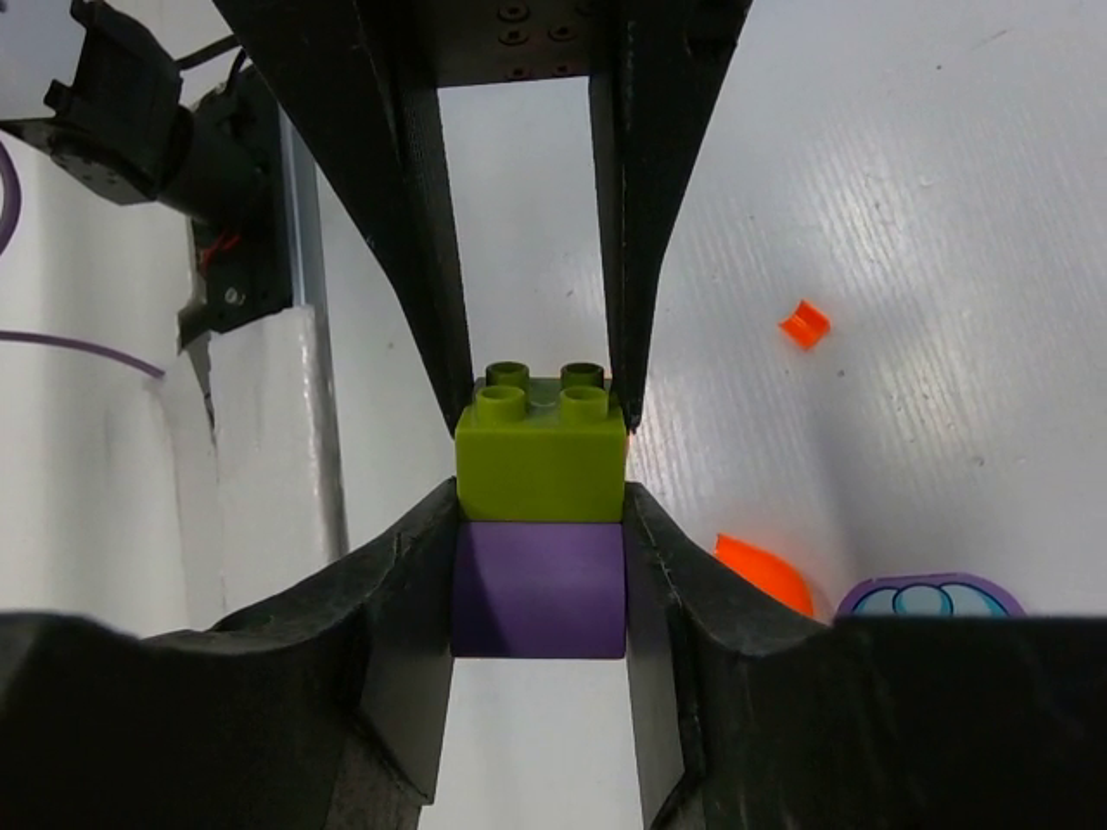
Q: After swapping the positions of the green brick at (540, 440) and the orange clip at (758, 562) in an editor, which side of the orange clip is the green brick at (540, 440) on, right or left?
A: Right.
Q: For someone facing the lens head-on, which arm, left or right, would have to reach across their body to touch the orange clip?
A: Right.
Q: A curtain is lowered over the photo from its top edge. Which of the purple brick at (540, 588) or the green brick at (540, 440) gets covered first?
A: The green brick.
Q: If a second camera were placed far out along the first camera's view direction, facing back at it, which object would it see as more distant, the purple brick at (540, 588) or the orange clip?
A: The purple brick.
